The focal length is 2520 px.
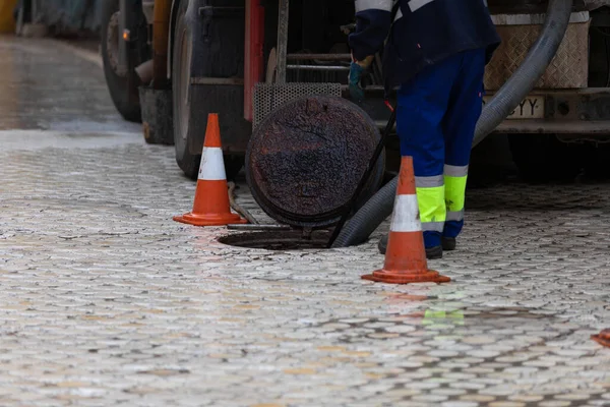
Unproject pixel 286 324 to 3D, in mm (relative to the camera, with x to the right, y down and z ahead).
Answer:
(-68, 437, 9161)

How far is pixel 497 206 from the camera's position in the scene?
1532cm

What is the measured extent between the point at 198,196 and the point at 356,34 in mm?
2775

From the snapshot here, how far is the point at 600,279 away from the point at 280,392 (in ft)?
11.8

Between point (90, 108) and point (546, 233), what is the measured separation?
48.8 ft

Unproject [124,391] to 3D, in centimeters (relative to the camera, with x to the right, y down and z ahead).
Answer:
(-54, 56, 756)

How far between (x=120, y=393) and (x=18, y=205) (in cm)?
743

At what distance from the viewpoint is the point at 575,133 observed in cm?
1476

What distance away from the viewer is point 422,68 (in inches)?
452

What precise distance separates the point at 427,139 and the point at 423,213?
354 millimetres

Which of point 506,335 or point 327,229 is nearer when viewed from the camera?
point 506,335

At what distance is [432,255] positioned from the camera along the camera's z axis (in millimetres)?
11709

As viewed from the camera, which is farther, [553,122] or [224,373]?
[553,122]

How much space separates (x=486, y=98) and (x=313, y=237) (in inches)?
62.7

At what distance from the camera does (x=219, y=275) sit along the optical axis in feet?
35.9

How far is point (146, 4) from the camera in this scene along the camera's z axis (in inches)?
810

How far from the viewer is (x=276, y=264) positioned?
1144cm

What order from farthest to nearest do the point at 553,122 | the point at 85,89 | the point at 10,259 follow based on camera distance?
the point at 85,89 > the point at 553,122 > the point at 10,259

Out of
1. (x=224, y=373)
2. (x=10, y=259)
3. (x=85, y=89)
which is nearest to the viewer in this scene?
(x=224, y=373)

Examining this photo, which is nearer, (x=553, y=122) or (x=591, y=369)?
(x=591, y=369)

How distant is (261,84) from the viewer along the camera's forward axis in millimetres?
14334

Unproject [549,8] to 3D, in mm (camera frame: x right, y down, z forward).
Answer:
(1336, -1064, 13792)

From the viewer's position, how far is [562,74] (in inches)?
563
